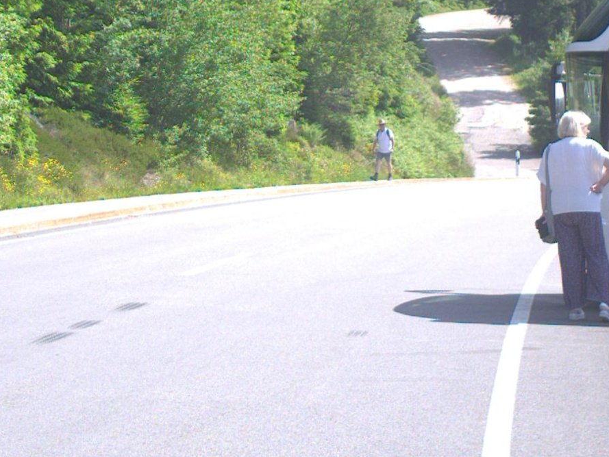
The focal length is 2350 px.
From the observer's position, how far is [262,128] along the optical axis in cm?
6332

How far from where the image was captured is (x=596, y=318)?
1892 cm

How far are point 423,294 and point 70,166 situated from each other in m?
27.5

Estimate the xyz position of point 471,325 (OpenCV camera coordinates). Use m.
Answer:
(1.28, 0.74, 18.09)

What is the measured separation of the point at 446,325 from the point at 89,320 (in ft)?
8.98

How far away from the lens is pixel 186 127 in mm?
57881

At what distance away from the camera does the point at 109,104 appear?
55.5m

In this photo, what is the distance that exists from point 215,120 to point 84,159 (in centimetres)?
1011

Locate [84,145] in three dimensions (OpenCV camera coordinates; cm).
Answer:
(-471, -177, 5024)

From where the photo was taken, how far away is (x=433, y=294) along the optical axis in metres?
21.0

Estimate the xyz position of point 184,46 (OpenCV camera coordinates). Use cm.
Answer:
(-292, -441, 5709)

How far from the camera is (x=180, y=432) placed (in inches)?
454

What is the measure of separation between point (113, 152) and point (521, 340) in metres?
35.4

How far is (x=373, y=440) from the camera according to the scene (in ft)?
37.6

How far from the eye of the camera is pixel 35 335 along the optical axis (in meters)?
16.5

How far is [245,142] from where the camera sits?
63.2 metres
